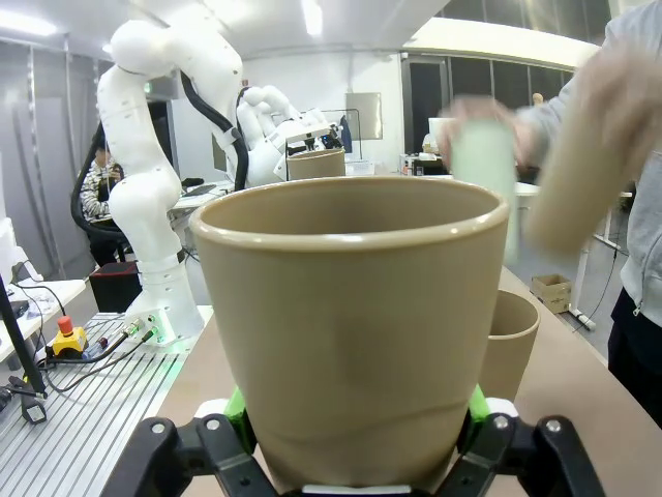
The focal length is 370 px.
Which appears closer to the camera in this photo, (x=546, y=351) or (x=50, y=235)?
(x=546, y=351)

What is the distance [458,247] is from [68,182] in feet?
15.240

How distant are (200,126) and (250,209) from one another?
6.306m

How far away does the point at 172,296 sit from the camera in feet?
2.691

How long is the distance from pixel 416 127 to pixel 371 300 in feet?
21.971

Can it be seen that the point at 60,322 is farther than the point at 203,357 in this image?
Yes

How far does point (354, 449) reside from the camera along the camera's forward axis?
0.085 meters

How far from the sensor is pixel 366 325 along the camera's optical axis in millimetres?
70

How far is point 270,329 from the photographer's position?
7.4cm

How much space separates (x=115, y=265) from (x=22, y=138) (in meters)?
1.992

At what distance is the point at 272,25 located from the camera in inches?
170.71

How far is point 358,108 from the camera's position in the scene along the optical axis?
5.974 m

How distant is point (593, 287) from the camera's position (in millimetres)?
2569

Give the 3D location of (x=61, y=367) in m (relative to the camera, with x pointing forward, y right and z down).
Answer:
(0.727, -0.669, 0.258)

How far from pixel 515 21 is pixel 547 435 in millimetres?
6707

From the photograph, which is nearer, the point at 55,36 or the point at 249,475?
the point at 249,475

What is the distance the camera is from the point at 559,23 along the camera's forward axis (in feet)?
14.435

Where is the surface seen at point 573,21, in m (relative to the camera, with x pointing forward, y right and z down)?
(4.297, 4.055, -4.037)

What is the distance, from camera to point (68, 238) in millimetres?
3539

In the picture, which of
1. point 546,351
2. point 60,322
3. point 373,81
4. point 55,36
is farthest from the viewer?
point 373,81

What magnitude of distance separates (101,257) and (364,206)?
3604 millimetres

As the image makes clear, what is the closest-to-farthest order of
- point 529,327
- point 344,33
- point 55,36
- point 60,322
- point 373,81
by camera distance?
point 529,327 → point 60,322 → point 55,36 → point 344,33 → point 373,81

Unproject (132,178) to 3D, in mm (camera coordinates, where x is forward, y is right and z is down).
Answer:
(689, -414, -176)
